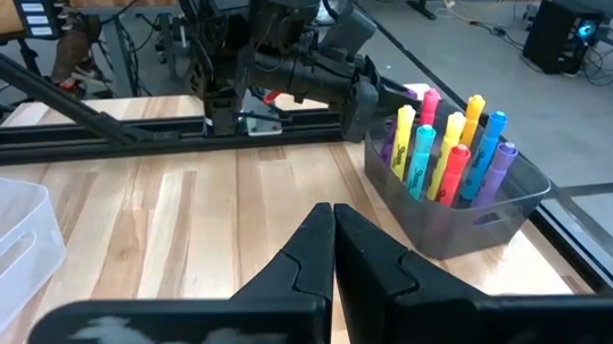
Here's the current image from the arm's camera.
- Depth of the spot at pixel (453, 242) from the viewer?
- 1.3 feet
- Check which of the spot at pixel (99, 85) and the spot at pixel (557, 30) is farther from the camera.
- the spot at pixel (557, 30)
- Relative to the camera, is the spot at pixel (189, 290) nearer than the spot at pixel (131, 58)? Write 1 for yes and 0 for no.
- 1
- Would you say the spot at pixel (382, 259) is behind the spot at pixel (538, 41), depth-wise, from the camera's view? Write 1 for yes and 0 for no.
- 0
- Please determine how far apart the spot at pixel (189, 290) and the spot at pixel (453, 242) are.
- 0.9 feet
